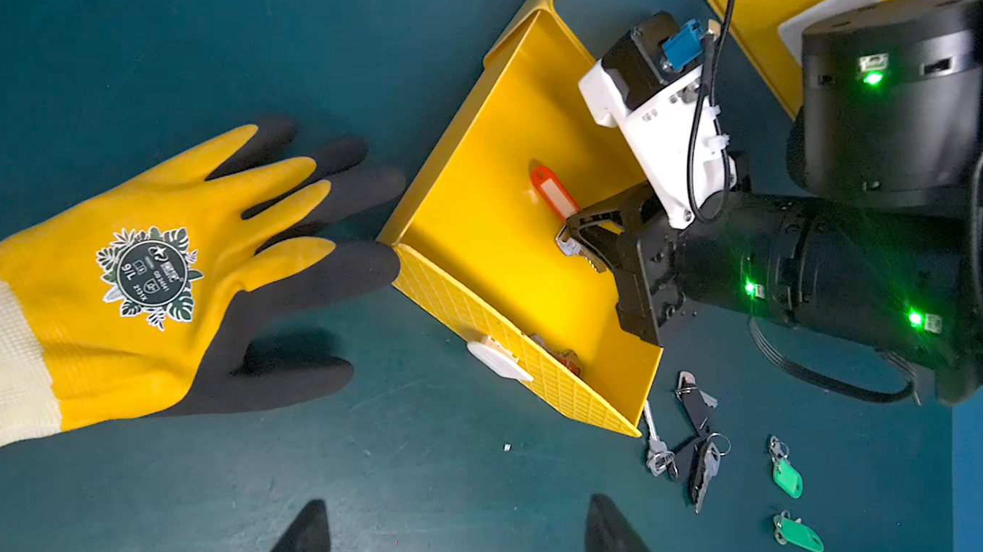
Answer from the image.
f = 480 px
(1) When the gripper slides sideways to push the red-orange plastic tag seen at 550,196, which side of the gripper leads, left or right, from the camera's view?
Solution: right
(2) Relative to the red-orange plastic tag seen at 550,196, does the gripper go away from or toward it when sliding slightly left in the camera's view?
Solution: away from
